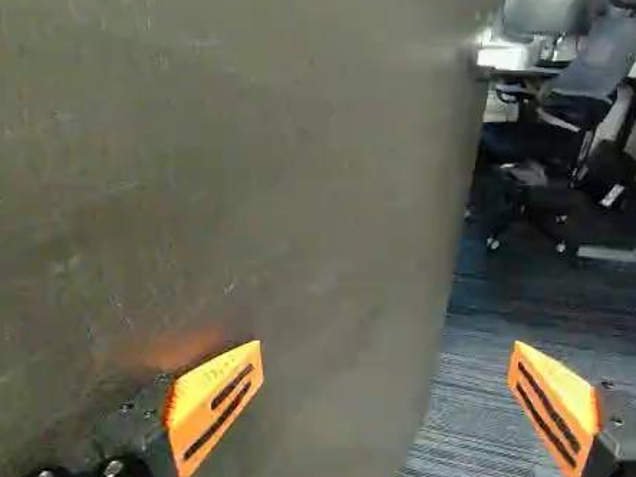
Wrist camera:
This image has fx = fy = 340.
The chair near column 600, row 59 lies at roughly 1.4 m from the camera.
From the chair near column 600, row 59 to the surface at column 616, row 176 it is 1.0 m.
The surface at column 460, row 296 is at a depth of 1.5 m.
Of the surface at column 507, row 246 and the surface at column 534, row 33, nearest the camera position is the surface at column 507, row 246.
The surface at column 589, row 108 has a depth from the camera of 1.3 m.
In the real scene, the surface at column 460, row 296 and the surface at column 534, row 33 are separated by 2.0 m, point to point.
From the viewpoint of this photo, the surface at column 517, row 2 is 2.2 m away.
